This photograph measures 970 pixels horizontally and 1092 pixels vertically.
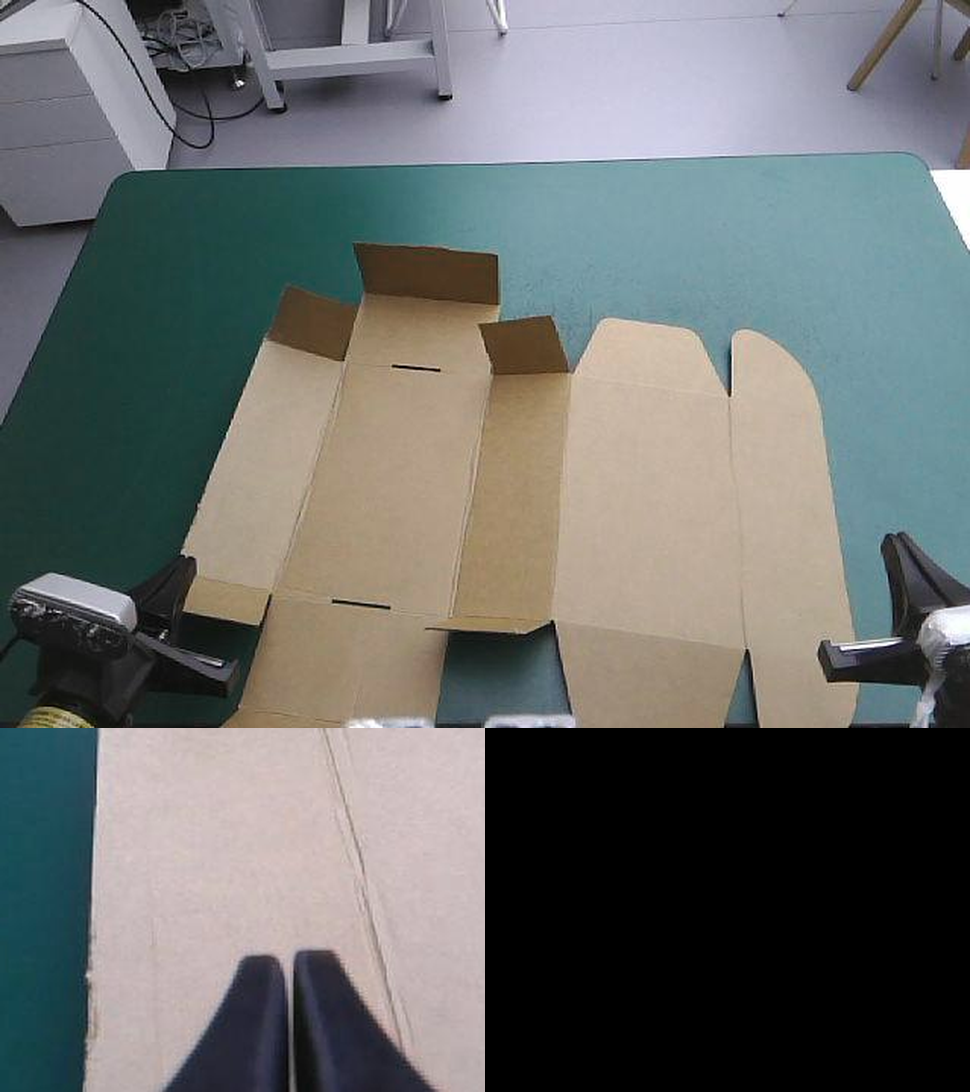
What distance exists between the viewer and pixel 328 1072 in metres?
0.09

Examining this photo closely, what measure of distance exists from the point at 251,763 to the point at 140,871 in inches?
2.94

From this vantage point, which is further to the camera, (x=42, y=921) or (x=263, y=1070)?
(x=42, y=921)

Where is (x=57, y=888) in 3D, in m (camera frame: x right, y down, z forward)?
(-0.074, -0.009, 0.347)

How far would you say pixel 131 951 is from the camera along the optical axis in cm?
30.7

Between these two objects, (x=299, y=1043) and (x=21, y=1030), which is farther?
(x=21, y=1030)

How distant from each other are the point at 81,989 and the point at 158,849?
6.0cm

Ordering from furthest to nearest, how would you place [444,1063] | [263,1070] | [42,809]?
[42,809] → [444,1063] → [263,1070]

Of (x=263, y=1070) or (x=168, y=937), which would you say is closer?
(x=263, y=1070)

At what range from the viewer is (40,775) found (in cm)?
39.0

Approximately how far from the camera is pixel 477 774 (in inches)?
13.62

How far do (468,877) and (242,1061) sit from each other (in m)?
0.24

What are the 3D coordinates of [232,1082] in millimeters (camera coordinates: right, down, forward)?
(-1, 17, 87)

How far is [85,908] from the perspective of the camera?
13.44 inches

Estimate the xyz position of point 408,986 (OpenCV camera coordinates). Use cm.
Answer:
(5.6, 2.5, 29.4)

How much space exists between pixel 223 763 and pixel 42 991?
12.2 cm

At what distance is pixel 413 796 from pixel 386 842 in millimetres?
27

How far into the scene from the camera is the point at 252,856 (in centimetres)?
33.5

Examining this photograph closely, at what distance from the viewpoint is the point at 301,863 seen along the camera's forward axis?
1.092 feet

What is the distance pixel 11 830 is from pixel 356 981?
168 mm

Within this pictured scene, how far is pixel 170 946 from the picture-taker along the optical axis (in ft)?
1.01

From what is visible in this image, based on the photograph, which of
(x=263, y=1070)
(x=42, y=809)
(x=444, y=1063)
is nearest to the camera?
(x=263, y=1070)

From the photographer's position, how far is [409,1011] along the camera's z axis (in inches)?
11.33
